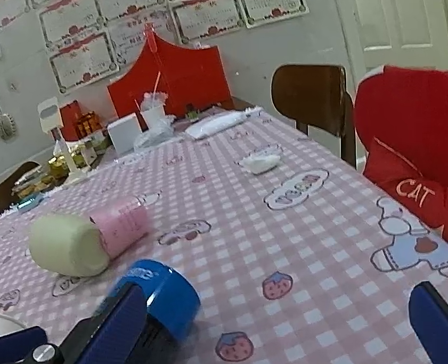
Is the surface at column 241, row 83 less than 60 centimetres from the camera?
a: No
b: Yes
a
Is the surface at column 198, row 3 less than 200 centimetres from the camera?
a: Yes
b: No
a
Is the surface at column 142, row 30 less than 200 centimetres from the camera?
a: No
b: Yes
b
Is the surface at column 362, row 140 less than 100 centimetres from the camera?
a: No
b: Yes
b
